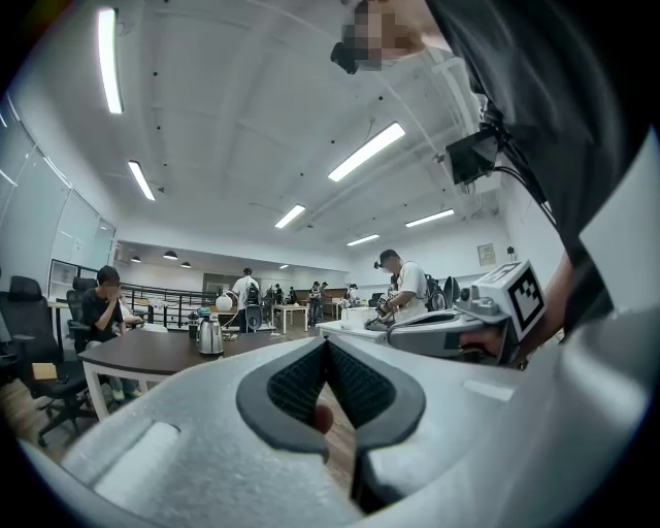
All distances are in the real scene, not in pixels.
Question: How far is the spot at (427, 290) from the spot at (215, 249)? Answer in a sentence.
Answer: The distance from the spot at (427, 290) to the spot at (215, 249) is 487 centimetres.

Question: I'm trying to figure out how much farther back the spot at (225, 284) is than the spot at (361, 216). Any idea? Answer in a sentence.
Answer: How much farther the spot at (225, 284) is than the spot at (361, 216) from the camera: 124 centimetres.

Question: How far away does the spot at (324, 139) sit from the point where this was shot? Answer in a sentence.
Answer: Looking through the camera, the spot at (324, 139) is about 233 centimetres away.

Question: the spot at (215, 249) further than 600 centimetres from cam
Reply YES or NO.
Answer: NO.

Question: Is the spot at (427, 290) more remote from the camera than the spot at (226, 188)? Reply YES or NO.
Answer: NO.

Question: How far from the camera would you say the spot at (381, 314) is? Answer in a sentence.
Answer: Measured from the camera, the spot at (381, 314) is 147 centimetres away.

